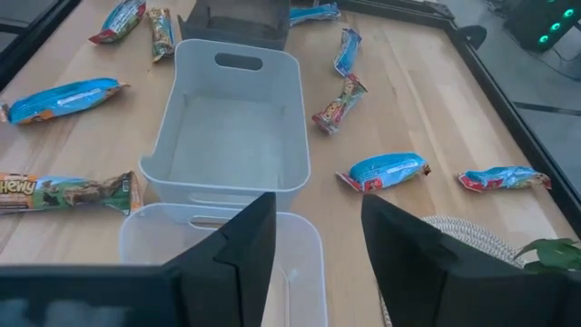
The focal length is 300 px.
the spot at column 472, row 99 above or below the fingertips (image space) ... above
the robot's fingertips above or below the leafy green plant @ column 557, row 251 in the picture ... above
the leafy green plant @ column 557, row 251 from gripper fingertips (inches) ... 9.8
